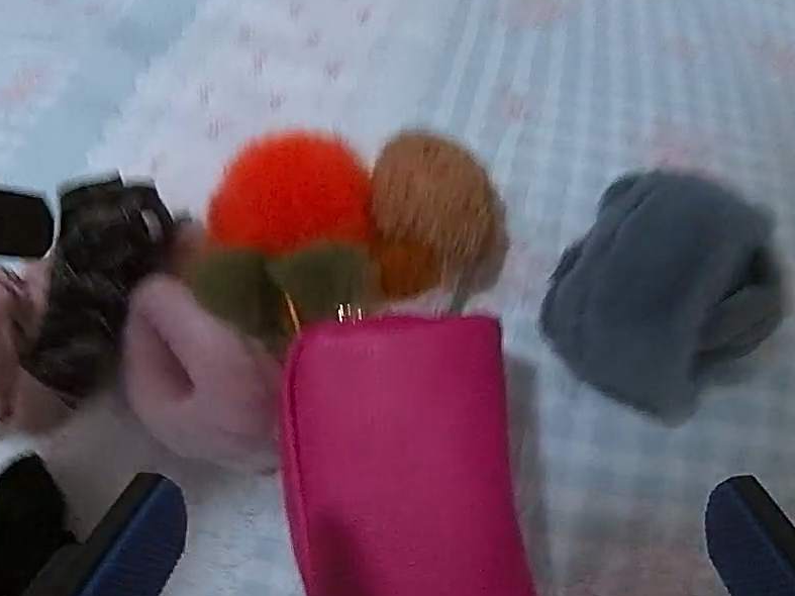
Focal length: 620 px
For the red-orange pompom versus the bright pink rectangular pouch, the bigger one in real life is the bright pink rectangular pouch.
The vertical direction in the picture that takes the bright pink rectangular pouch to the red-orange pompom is up.
